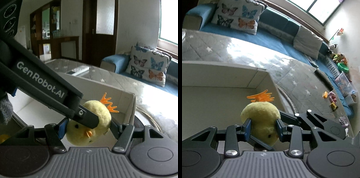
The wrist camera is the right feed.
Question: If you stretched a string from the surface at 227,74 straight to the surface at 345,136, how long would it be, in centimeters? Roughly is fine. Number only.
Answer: 25

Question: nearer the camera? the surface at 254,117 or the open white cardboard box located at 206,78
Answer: surface at 254,117

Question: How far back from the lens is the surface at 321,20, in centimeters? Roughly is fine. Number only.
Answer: 228

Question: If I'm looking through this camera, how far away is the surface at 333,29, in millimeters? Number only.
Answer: 2121

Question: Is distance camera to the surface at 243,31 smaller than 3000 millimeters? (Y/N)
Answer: Y

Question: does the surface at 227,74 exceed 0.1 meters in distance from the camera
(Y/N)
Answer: Y

